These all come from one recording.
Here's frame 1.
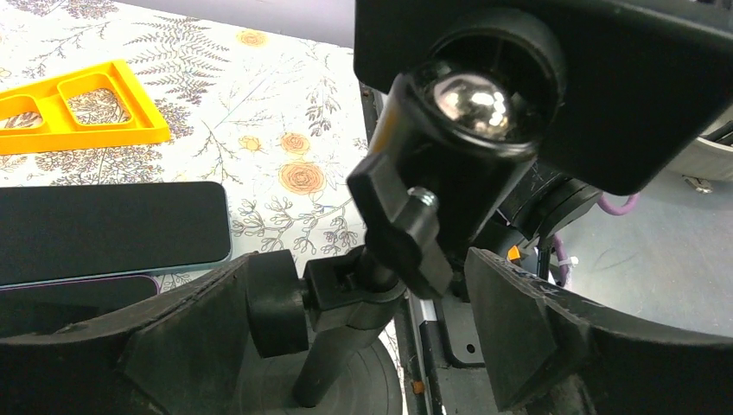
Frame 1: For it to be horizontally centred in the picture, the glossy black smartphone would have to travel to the right.
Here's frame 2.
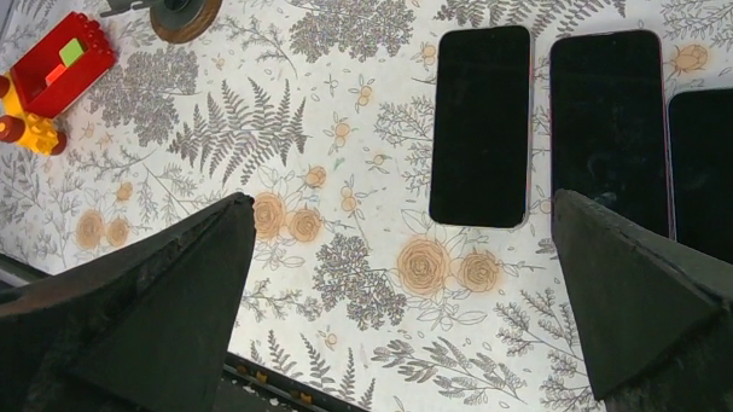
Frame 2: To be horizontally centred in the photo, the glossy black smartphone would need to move left.
